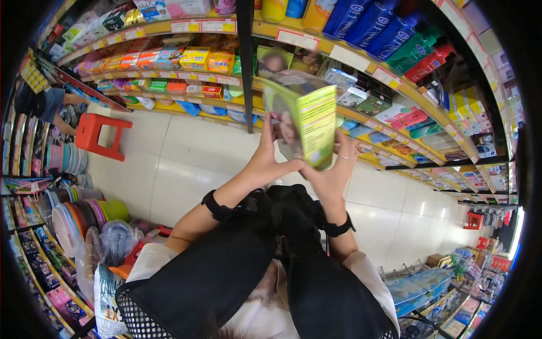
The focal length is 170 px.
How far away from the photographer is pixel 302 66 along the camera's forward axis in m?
0.502

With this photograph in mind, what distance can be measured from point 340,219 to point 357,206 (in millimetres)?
1266

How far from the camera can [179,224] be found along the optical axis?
0.296 meters

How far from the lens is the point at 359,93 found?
1.500 feet

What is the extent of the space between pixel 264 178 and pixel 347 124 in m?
0.667

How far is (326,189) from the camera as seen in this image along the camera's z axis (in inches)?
10.43

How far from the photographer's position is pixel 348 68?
15.30 inches

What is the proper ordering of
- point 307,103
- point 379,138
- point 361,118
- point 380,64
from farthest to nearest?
point 379,138
point 361,118
point 380,64
point 307,103

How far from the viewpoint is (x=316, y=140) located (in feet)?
0.821

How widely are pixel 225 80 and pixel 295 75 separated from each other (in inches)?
16.53

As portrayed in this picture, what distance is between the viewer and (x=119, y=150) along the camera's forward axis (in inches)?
45.03

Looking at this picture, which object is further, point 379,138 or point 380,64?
point 379,138

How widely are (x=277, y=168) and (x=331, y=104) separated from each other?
0.394ft

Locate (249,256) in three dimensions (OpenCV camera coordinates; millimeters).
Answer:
(-27, 157, 280)

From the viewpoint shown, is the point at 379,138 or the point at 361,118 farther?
the point at 379,138

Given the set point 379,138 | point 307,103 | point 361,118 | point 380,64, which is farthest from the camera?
point 379,138

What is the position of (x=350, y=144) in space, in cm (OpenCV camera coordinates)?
(13.5, -3.6, 25.0)

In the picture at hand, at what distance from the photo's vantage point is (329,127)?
0.805 feet

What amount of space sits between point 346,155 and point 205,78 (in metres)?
0.550

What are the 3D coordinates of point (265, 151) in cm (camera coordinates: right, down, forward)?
(0.1, -2.5, 27.6)

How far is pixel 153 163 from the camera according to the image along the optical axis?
1219mm

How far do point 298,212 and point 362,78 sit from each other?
0.484m
